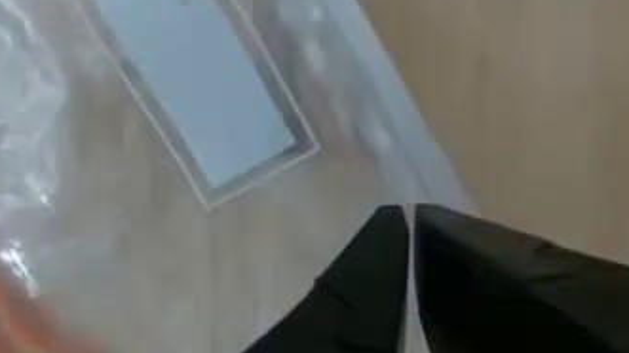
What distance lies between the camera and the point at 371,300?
0.230 ft

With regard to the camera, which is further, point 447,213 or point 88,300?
point 88,300

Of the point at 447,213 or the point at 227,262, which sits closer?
the point at 447,213

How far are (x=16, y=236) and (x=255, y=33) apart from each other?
7.0 centimetres

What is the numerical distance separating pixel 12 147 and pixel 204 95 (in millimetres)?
44

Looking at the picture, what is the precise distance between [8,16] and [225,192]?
0.06 meters

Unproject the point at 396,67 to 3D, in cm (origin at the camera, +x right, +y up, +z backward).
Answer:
(1.6, 2.2, -12.0)

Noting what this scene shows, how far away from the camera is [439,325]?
3.53 inches

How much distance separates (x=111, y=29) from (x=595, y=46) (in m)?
0.10

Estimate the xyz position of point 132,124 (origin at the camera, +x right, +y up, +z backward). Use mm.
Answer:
(-38, 11, -130)

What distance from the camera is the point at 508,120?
12.0 centimetres

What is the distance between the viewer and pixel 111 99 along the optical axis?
0.423ft

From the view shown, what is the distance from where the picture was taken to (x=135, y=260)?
137mm

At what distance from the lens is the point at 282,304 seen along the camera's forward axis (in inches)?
5.33

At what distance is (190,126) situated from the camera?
0.421 ft

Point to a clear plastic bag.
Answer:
[192,80]

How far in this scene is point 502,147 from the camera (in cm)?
12.1
